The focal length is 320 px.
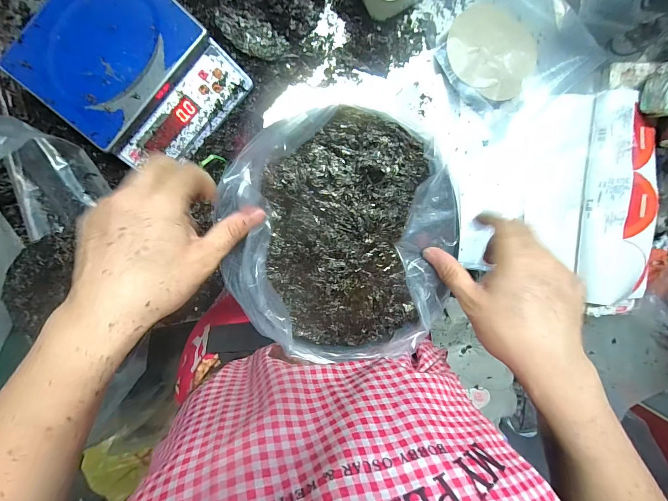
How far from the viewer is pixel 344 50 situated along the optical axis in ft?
2.153

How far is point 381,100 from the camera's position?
2.246 feet

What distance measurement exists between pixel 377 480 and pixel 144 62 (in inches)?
26.06

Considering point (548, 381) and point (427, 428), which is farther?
point (548, 381)

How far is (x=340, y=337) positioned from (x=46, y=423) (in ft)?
0.693

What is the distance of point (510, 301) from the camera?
0.242m

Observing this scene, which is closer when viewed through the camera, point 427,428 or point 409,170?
point 427,428

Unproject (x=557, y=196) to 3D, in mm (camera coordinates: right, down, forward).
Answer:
(548, -134, 779)

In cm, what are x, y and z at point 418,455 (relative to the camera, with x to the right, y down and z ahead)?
(4.9, 12.0, 18.5)

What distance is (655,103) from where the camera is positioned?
68.6 centimetres

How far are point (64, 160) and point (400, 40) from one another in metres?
0.718

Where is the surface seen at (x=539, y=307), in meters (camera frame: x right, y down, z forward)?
(0.154, 0.042, 0.238)

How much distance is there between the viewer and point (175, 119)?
59.1cm

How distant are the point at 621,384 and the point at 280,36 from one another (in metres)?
1.430

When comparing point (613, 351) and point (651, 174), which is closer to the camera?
point (651, 174)

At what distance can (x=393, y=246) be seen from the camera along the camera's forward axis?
0.290 metres

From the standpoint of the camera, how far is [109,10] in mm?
506

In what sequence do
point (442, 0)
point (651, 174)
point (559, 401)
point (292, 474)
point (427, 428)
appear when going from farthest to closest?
point (651, 174), point (442, 0), point (559, 401), point (427, 428), point (292, 474)

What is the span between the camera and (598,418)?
8.99 inches

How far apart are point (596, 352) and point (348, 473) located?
49.57 inches

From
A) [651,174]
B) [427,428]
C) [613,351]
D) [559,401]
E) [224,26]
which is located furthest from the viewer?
[613,351]

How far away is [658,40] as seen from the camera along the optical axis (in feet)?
2.328

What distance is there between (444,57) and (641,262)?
68.3 centimetres
